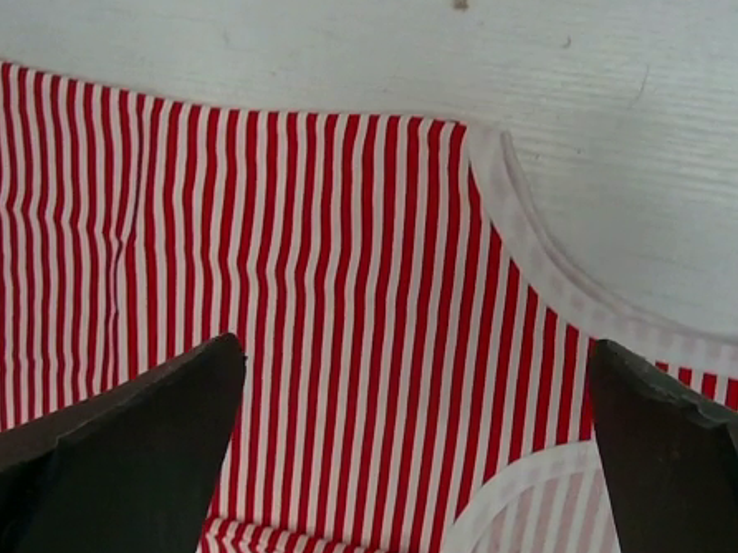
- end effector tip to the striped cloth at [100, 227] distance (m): 0.23
